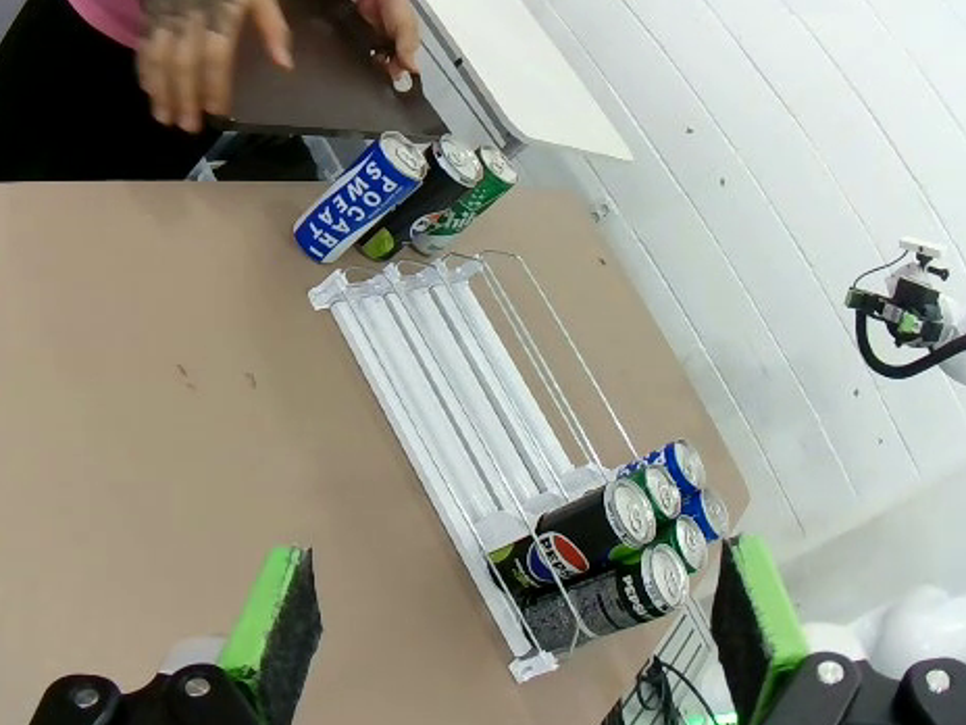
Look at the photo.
| the can at pixel (390, 169) est. width | 2.0 in. |
| dist the can at pixel (390, 169) to the rack at pixel (473, 396) | 9.3 in. |
| the can at pixel (390, 169) longest dimension | 5.4 in. |
| the rack at pixel (473, 396) distance from lens | 28.4 in. |
